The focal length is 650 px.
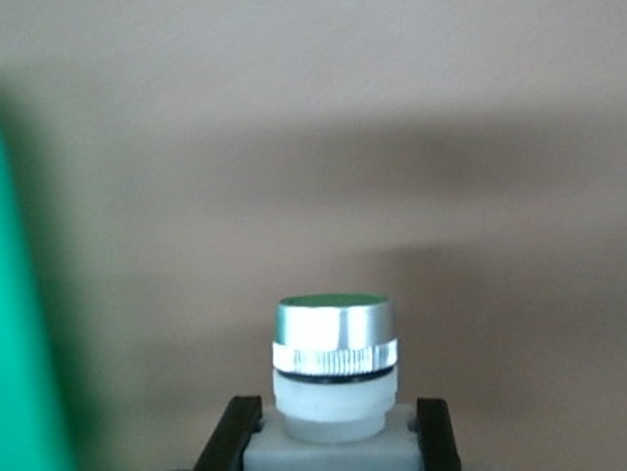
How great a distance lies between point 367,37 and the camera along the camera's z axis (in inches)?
8.48

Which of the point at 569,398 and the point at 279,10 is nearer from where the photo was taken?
the point at 279,10

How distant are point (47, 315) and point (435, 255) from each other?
0.146 meters

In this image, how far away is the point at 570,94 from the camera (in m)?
0.212

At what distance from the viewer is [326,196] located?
0.759ft

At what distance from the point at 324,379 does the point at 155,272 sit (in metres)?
0.124

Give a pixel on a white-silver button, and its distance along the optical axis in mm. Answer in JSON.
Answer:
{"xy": [331, 394], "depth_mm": 139}

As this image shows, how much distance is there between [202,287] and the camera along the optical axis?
0.805ft

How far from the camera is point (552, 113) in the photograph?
21.4 centimetres

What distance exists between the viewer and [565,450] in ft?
0.803

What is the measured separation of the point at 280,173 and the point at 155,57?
0.192ft

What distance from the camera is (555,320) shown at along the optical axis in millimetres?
232

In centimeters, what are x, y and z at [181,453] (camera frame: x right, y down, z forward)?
(-5.0, 8.4, 26.3)

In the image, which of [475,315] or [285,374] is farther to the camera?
[475,315]

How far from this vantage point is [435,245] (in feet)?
0.758

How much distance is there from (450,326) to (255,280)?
7.3 cm

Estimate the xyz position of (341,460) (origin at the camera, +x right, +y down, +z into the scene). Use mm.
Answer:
(6, 47, 139)

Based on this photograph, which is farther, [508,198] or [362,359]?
[508,198]
